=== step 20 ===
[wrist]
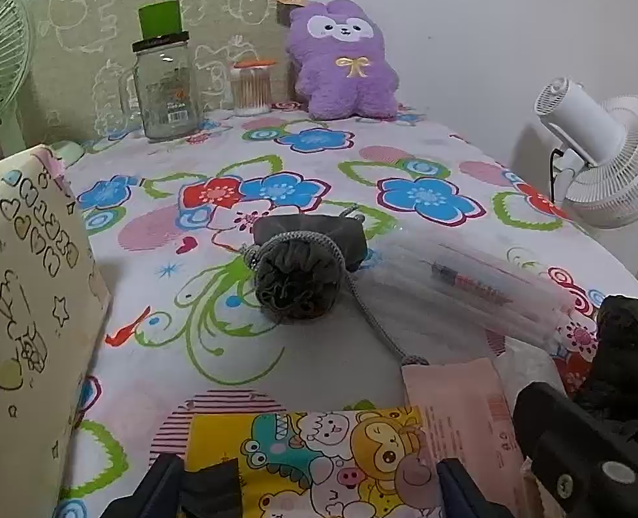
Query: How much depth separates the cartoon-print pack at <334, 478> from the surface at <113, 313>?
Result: 9.9 centimetres.
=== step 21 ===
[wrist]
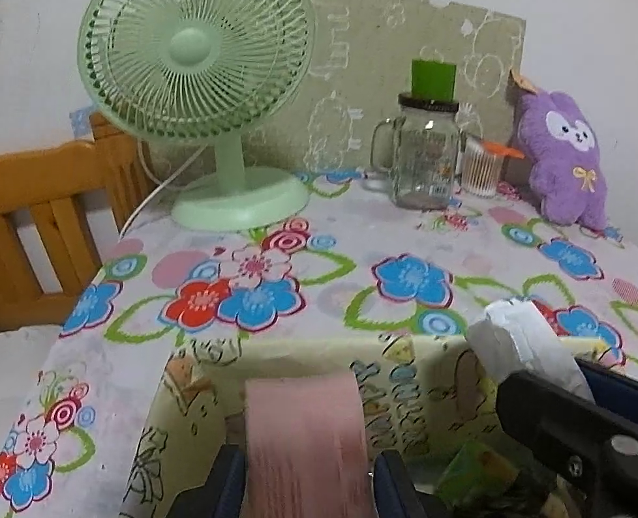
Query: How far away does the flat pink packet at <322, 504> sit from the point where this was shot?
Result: 9.7 centimetres.
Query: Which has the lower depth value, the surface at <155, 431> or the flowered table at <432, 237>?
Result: The surface at <155, 431>.
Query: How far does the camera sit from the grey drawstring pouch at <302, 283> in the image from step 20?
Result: 17.1 centimetres.
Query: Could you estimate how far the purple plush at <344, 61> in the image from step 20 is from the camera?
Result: 48.5 centimetres.
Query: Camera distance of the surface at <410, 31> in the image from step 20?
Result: 59.6 centimetres.
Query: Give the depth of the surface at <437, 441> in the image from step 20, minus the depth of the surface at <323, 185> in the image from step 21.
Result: -43.8 centimetres.
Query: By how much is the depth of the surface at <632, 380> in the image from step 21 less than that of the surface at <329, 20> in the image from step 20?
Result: 41.5 centimetres.
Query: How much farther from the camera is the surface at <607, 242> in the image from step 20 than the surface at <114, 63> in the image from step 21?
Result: 64.1 centimetres.
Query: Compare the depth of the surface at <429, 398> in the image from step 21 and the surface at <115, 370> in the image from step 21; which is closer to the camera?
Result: The surface at <429, 398> in the image from step 21.
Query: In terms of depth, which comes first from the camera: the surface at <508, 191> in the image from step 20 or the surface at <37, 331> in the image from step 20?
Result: The surface at <37, 331> in the image from step 20.
